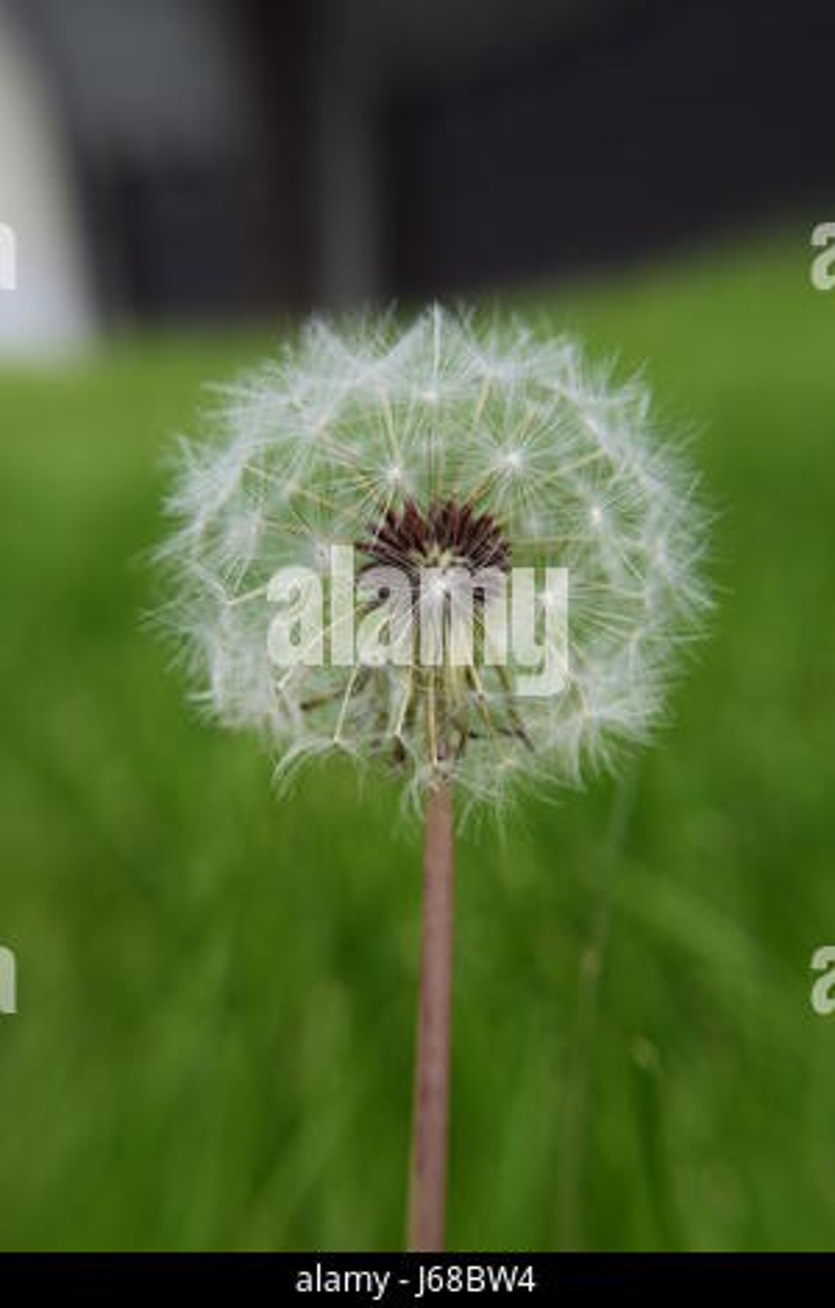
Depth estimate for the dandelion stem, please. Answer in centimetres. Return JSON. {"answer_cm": 21.3}
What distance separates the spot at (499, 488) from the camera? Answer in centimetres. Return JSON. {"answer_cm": 24.0}
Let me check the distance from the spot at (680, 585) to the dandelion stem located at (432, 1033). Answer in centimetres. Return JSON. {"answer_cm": 6.3}
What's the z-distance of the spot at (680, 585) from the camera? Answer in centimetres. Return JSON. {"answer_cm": 25.4}
